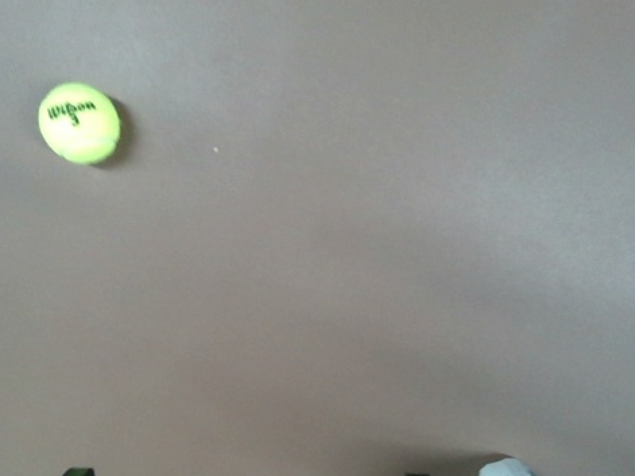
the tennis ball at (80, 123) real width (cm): 6.8
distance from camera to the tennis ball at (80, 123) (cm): 44.9
